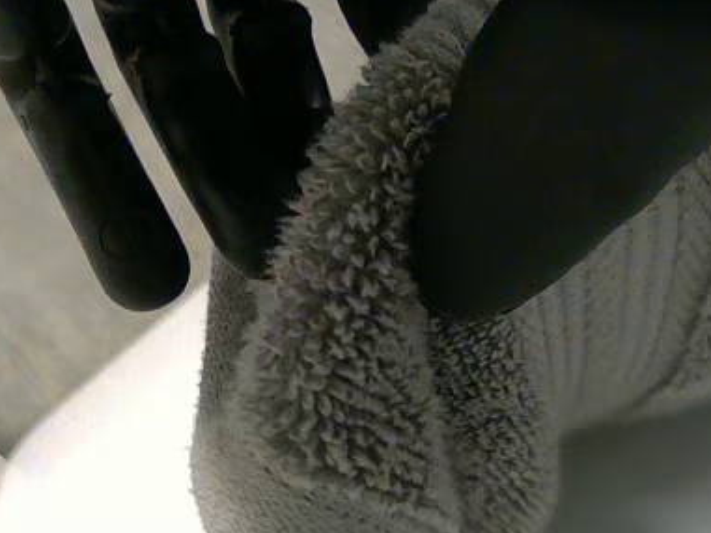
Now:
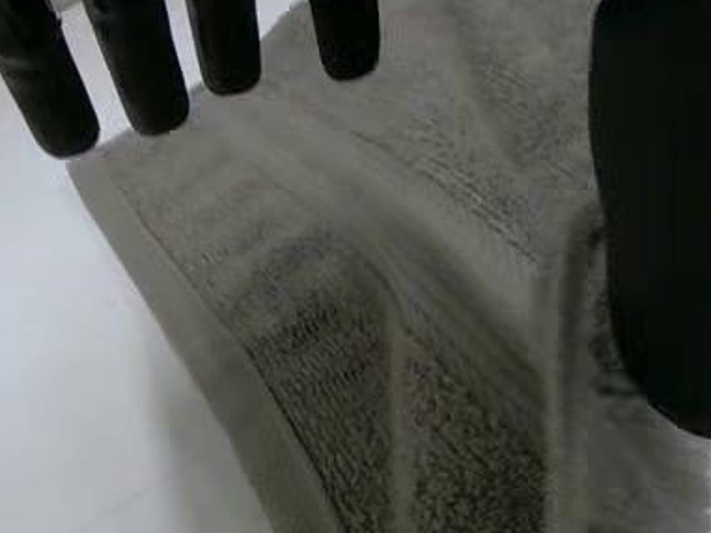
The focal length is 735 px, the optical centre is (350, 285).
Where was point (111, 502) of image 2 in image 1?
out of view
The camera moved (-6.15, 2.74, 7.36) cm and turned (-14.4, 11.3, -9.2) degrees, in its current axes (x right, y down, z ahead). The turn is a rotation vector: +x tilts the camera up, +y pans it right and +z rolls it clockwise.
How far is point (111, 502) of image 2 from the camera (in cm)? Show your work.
Same point in image 1: out of view, so can't triangulate
Depth by eye ≈ 22.0 cm
